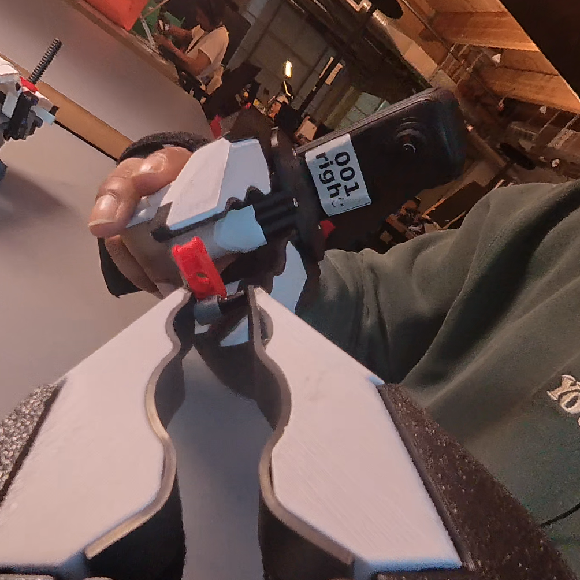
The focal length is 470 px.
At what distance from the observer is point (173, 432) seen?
0.265 metres

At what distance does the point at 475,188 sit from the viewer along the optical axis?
14.204 ft

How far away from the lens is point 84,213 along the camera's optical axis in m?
0.424

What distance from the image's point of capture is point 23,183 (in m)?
0.392

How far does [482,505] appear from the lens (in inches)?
2.87

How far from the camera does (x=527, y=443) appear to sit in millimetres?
269

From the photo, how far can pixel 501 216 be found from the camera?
412 millimetres

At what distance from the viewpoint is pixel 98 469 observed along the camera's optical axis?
7.0 centimetres

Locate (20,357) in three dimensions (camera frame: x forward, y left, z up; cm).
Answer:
(22.9, 14.6, -3.8)

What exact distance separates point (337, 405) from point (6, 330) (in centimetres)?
22.3

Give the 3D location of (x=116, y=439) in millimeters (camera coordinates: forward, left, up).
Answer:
(77, 31, -27)

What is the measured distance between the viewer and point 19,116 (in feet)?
1.140

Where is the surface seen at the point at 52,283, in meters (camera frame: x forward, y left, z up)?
(0.305, 0.166, 0.002)
